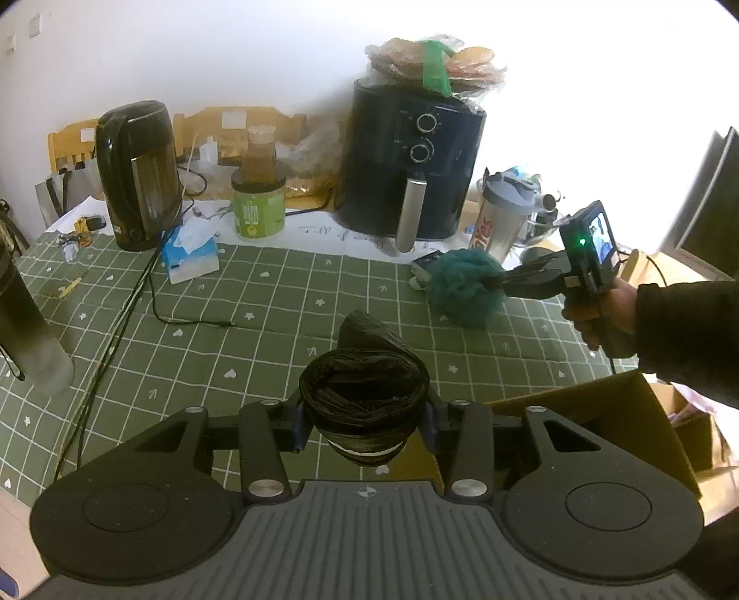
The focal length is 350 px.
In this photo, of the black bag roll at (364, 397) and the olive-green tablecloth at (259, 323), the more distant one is the olive-green tablecloth.
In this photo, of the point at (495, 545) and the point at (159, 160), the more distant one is the point at (159, 160).
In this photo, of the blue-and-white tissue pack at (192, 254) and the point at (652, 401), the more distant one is the blue-and-white tissue pack at (192, 254).
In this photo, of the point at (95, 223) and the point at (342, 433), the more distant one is the point at (95, 223).
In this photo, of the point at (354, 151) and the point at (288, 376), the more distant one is the point at (354, 151).
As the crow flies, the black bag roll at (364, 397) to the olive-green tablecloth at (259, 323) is 35.2 cm.
